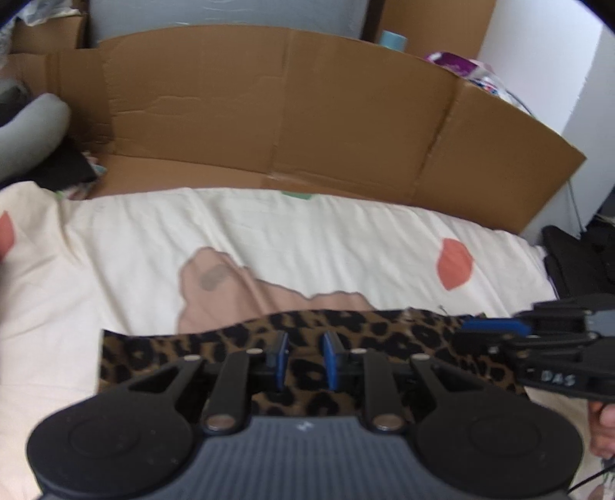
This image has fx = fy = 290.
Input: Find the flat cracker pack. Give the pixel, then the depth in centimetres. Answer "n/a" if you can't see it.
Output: n/a
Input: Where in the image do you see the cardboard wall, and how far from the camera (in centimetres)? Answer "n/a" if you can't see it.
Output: (288, 115), 33.7 cm
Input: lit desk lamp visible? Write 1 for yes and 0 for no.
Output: 0
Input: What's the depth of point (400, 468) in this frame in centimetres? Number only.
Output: 4.3
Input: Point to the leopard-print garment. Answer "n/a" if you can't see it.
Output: (238, 342)
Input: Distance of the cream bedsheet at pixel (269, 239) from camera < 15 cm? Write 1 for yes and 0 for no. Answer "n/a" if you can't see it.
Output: 0
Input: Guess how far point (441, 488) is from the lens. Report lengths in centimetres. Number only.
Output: 3.6
